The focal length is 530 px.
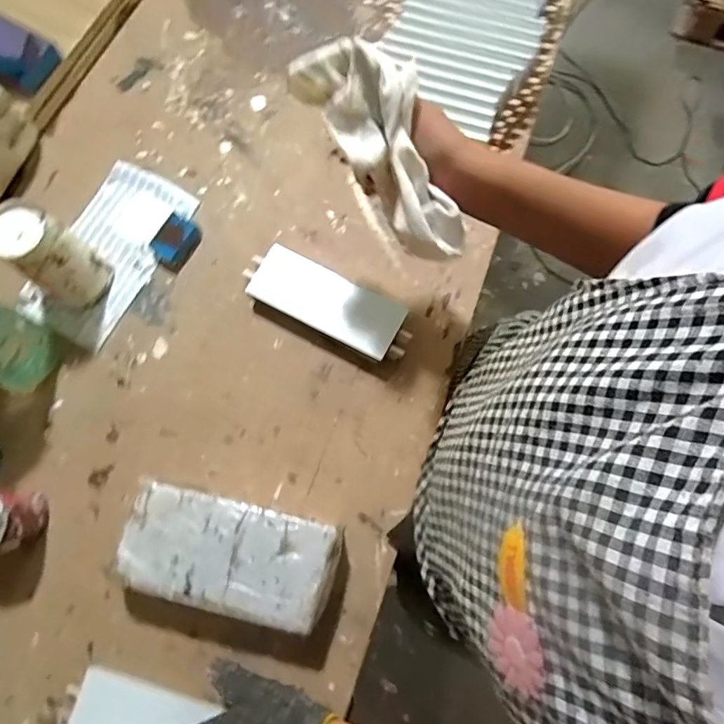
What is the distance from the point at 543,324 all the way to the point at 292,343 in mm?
327

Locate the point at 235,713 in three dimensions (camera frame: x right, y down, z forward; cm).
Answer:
(-10.5, 29.0, 44.0)

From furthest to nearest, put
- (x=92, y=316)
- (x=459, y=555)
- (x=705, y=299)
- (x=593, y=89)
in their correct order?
1. (x=593, y=89)
2. (x=92, y=316)
3. (x=459, y=555)
4. (x=705, y=299)

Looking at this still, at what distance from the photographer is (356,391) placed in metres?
0.601

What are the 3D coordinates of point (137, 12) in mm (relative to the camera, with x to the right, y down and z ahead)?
(-317, -492, 749)

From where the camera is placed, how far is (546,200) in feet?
1.391

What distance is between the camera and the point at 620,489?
8.50 inches

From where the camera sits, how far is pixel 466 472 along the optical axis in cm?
34.7

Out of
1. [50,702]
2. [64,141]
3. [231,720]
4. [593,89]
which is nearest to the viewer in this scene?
[231,720]

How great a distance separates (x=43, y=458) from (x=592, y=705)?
0.579m

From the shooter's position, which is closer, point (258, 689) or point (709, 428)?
point (709, 428)

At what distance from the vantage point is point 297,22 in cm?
75.6

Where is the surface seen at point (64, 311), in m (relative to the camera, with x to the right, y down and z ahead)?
(-0.354, -0.060, 0.632)

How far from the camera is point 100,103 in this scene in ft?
2.359

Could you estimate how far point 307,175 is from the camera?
2.229 ft

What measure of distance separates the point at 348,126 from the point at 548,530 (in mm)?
340

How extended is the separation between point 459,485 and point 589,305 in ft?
0.460

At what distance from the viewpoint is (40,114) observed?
0.692 m

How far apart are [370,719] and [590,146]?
1740 mm

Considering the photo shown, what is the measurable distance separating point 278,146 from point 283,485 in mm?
430

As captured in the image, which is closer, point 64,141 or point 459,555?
point 459,555

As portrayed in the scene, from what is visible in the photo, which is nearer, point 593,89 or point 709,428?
point 709,428

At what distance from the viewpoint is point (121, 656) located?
0.530 meters
